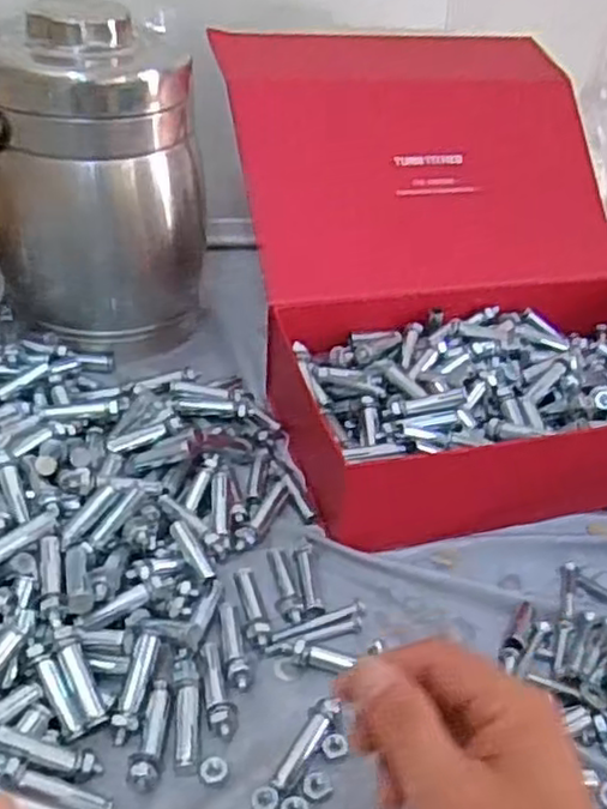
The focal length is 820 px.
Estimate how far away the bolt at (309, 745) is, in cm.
40.1
